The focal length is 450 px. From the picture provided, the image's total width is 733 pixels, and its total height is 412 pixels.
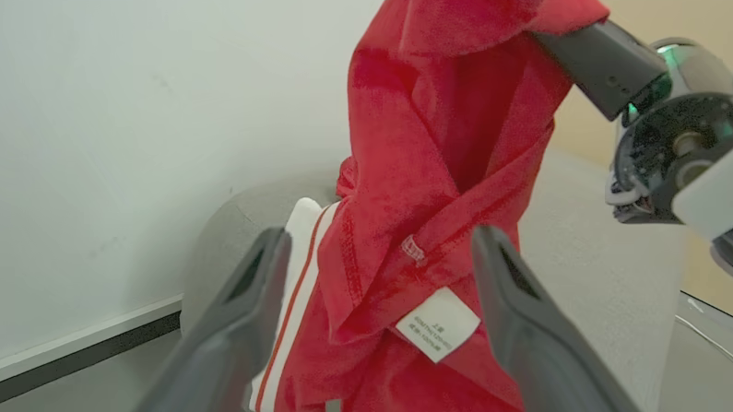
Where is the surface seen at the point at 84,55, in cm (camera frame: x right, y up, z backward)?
(-30.8, 16.5, -48.8)

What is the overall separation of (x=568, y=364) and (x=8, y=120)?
57.0 centimetres

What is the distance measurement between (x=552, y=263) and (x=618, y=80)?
49.5 centimetres

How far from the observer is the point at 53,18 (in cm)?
45.0

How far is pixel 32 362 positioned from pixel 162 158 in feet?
1.064

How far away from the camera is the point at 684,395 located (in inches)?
42.04

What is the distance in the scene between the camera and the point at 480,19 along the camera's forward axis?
0.151m

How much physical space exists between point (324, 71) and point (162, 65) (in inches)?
11.57

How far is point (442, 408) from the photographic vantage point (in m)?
0.223

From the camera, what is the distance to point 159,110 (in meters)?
0.585

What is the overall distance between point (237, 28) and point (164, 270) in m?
0.384

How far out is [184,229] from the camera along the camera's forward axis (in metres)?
0.705

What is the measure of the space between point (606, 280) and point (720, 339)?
97.8cm

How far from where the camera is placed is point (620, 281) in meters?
0.640

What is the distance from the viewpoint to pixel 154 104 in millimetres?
576

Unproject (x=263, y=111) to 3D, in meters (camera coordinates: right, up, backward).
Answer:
(-0.164, 0.152, -0.722)

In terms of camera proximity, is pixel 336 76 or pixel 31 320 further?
pixel 336 76

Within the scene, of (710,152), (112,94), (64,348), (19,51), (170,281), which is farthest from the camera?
(170,281)

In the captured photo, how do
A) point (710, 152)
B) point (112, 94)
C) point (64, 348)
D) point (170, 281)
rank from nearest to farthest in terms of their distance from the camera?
1. point (710, 152)
2. point (112, 94)
3. point (64, 348)
4. point (170, 281)

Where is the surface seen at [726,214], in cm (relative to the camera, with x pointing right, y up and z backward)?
(12.3, -0.3, -15.1)

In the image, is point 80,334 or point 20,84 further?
point 80,334

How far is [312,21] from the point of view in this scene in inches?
28.19

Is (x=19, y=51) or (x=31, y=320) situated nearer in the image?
(x=19, y=51)
